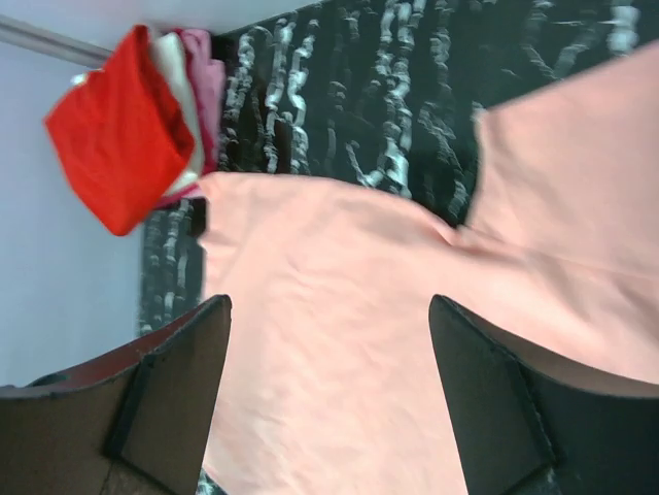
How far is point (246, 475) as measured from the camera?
53.9 centimetres

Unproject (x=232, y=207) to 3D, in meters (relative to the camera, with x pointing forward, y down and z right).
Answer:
(0.544, -0.059, -0.137)

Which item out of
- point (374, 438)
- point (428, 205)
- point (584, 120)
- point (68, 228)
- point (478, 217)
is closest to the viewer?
point (584, 120)

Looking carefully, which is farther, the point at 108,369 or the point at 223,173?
the point at 223,173

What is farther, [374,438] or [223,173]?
[223,173]

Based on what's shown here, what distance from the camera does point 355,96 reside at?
1.336 feet

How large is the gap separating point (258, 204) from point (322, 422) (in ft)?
0.880

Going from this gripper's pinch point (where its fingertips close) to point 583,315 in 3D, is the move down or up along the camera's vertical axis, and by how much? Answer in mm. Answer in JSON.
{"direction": "down", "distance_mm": 25}

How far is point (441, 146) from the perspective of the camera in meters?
0.348

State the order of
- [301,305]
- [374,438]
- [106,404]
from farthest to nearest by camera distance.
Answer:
[301,305]
[374,438]
[106,404]

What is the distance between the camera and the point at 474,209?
13.02 inches

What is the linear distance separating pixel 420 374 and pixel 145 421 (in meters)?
0.316

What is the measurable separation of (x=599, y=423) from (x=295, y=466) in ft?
1.592

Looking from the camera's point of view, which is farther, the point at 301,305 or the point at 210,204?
the point at 210,204

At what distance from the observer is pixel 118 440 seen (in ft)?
0.237

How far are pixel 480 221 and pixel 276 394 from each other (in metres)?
0.321

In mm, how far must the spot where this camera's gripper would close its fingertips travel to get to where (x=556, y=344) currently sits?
223

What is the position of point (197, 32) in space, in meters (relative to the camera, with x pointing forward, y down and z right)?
(0.541, -0.297, -0.185)

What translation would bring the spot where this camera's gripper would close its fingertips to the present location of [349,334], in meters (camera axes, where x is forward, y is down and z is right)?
(0.269, 0.066, 0.018)

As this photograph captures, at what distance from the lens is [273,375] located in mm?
497

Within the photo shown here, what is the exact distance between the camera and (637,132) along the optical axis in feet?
0.848

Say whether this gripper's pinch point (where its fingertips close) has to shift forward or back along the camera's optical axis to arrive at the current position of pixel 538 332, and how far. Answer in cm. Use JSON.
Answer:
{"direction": "forward", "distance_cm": 15.1}

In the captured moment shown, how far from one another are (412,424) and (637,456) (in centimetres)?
34.6

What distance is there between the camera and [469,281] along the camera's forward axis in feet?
1.097

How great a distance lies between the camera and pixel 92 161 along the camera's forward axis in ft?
1.821

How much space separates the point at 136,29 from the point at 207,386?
1.817ft

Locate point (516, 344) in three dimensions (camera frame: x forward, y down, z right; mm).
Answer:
(95, 22, 43)
